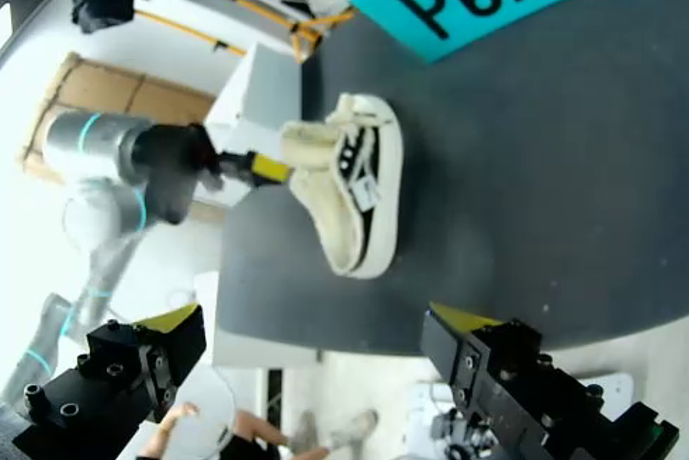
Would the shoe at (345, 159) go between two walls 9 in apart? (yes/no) Yes
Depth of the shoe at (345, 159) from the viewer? Approximately 33.1 cm
